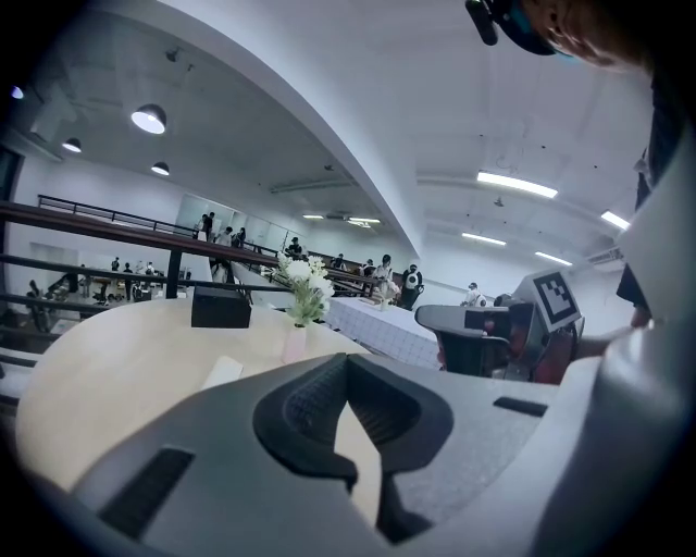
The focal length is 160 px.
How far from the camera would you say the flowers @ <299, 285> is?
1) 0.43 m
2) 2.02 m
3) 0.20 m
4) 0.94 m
1
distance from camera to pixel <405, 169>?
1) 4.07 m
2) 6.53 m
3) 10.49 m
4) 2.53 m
4
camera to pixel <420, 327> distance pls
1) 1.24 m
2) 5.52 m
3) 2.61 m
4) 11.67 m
1
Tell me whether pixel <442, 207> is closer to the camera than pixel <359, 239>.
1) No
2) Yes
2
